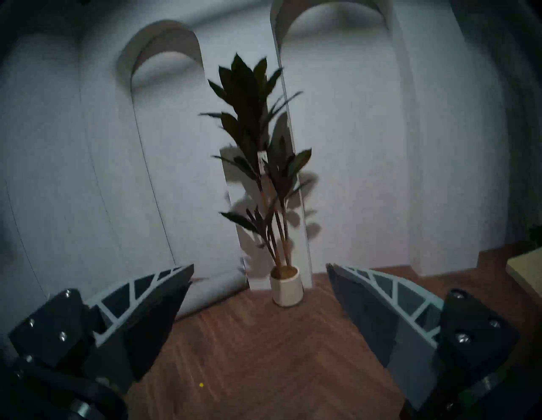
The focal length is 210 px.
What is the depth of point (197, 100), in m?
1.496
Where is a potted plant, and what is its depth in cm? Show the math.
Location: (266, 161)
Edges: (243, 61), (285, 306)
Span in the image = sqrt((285 - 243)**2 + (306 - 61)**2) = 249 px
Physical span ~ 146.2 cm
Distance = focal length * physical span / span in the image = 210 * 146.2 / 249 = 123.3 cm
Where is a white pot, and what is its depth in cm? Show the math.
Location: (286, 290)
Edges: (271, 291), (302, 284)
Span in the image = sqrt((302 - 271)**2 + (291 - 284)**2) = 32 px
Physical span ~ 21.3 cm
Distance = focal length * physical span / span in the image = 210 * 21.3 / 32 = 139.8 cm
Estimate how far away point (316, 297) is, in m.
1.404
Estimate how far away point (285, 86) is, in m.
1.385
